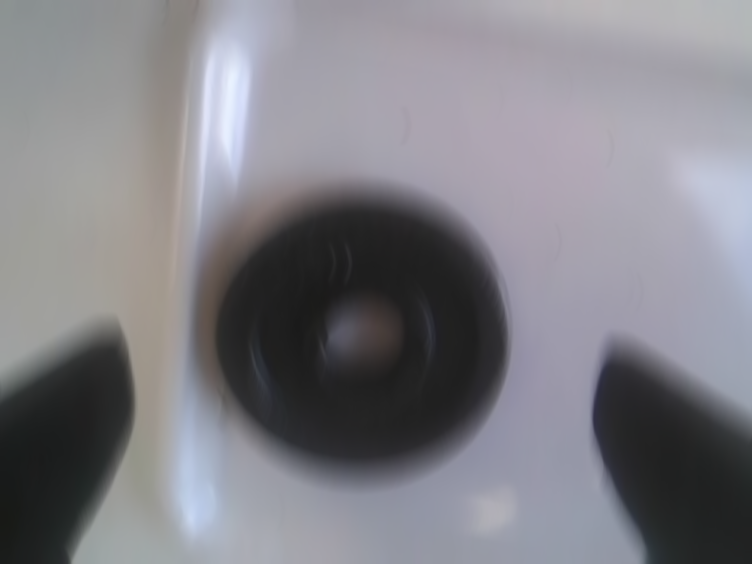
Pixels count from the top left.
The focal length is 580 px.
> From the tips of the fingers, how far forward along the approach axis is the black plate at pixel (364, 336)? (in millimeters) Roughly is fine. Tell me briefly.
Approx. 65 mm.
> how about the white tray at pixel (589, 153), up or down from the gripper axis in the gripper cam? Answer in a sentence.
It has to go up to point at the white tray at pixel (589, 153).
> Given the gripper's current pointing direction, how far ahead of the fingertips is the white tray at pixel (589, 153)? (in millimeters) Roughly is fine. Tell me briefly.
Something like 80 mm.
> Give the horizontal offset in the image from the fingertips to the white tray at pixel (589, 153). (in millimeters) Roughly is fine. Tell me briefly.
Estimate: 69 mm to the right.
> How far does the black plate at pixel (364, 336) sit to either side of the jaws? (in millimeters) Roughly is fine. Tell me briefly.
Maybe 2 mm to the left.
